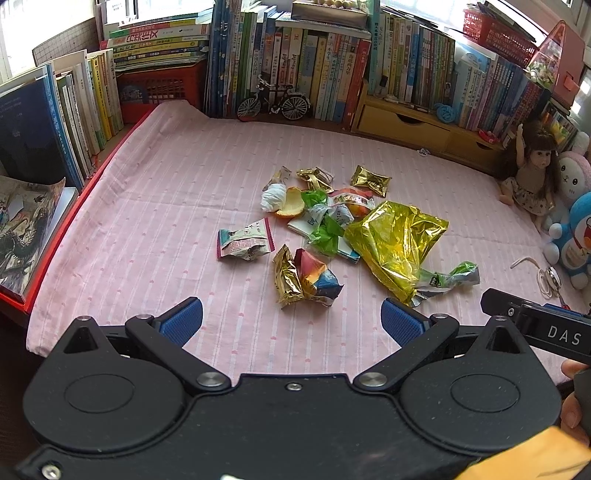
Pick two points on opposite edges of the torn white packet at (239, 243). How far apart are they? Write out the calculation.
Real size ≈ 7.7 cm
Edge pixels: (217, 249), (270, 236)
Size in pixels = √((270 - 217)² + (249 - 236)²) = 55 px
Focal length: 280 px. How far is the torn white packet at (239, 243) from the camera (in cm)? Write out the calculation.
Distance = focal length · real size / size in pixels = 280 · 7.7 / 55 = 39.2 cm
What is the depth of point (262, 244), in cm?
36.8
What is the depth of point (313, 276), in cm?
33.0
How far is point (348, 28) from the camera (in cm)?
45.0
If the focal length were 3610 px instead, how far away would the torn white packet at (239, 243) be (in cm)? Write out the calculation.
Distance = focal length · real size / size in pixels = 3610 · 7.7 / 55 = 505.4 cm
